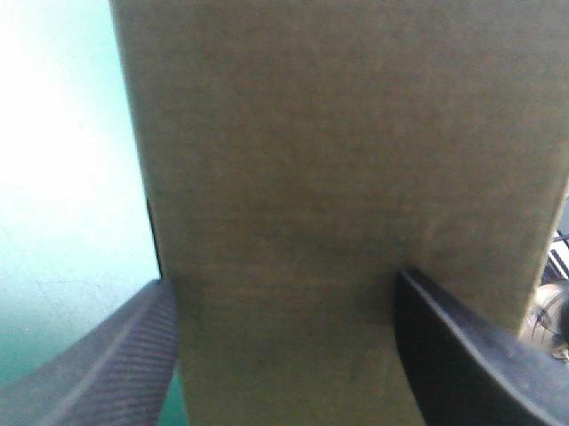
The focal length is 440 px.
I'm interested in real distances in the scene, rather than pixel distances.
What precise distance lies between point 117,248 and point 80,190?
6.9 centimetres

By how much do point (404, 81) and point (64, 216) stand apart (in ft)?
1.28

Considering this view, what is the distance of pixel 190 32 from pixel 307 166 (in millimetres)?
40

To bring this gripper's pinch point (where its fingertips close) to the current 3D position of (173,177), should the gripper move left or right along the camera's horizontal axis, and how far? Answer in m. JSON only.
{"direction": "left", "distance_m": 0.028}

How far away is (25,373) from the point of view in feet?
1.05

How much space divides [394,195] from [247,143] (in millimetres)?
38

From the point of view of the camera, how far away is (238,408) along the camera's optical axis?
0.14 metres

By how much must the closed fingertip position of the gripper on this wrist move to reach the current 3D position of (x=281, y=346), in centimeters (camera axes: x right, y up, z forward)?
(-0.2, -1.3, 0.7)

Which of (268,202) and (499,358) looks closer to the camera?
(499,358)

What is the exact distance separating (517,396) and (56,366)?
0.07m

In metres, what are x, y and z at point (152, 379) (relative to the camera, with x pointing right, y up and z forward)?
(-0.029, -0.042, 0.100)

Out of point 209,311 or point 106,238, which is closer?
point 209,311

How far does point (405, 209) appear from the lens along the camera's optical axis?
0.11m

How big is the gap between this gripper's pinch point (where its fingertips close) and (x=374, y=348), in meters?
0.03

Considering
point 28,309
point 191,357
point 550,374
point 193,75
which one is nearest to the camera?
point 550,374

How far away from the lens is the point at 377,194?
10.8cm

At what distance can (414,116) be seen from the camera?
0.10 metres

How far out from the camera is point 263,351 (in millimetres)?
128

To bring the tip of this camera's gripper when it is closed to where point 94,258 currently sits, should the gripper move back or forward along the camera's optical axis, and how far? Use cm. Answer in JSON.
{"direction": "forward", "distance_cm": 29.4}

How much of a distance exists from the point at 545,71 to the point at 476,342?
0.06 meters

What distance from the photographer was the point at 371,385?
0.13m

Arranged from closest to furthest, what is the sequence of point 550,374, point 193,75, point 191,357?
point 550,374
point 193,75
point 191,357

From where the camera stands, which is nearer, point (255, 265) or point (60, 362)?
point (60, 362)

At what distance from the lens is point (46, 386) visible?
71 mm

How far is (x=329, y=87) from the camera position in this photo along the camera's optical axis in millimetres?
98

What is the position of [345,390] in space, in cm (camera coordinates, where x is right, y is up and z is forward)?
(1.9, -6.0, 13.3)

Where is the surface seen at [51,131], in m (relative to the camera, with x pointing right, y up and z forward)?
(-0.229, 0.059, 0.443)
